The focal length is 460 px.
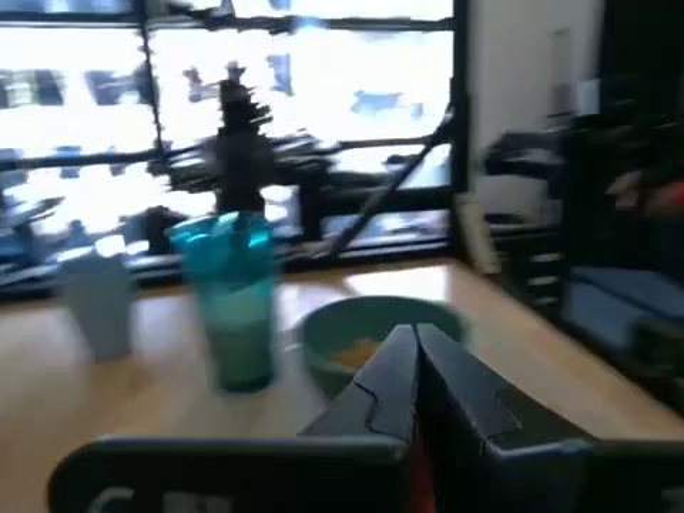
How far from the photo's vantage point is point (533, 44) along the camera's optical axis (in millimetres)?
2460

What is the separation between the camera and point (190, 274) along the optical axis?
0.406 m

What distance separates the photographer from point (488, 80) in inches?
98.78

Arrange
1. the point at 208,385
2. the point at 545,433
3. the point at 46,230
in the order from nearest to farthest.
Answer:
the point at 545,433, the point at 208,385, the point at 46,230

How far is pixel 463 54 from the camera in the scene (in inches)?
28.19

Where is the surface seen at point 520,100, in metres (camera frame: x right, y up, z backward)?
(1.011, 0.882, -2.553)

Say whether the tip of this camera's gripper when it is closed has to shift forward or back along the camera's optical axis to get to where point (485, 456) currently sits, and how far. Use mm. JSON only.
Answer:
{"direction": "back", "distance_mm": 52}

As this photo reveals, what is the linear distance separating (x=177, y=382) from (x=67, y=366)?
0.138 metres

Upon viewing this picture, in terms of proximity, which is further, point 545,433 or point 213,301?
point 213,301

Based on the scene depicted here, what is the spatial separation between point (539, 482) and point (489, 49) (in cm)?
278.1

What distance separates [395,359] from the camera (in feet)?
0.274

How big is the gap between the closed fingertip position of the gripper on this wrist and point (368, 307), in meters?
0.351

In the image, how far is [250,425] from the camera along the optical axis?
39.3 cm

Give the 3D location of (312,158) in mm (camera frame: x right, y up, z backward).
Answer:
(-38, 130, -622)

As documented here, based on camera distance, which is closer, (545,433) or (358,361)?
(545,433)

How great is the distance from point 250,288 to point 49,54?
2364mm

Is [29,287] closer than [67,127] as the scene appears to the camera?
Yes

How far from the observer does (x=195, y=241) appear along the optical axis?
395 mm

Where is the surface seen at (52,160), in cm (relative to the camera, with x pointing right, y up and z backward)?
(-139.2, 46.2, -229.0)

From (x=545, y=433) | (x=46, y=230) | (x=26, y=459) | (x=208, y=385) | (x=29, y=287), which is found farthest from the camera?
(x=46, y=230)

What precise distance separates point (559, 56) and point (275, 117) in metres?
2.463

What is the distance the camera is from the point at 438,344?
0.301 ft

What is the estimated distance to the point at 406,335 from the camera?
0.097 meters

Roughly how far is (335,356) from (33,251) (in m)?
2.165

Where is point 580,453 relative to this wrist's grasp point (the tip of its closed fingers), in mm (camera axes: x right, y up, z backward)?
(2, 5, 73)

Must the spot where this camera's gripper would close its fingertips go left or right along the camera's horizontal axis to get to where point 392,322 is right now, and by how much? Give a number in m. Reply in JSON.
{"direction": "right", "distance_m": 0.034}

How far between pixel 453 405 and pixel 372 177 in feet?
3.703
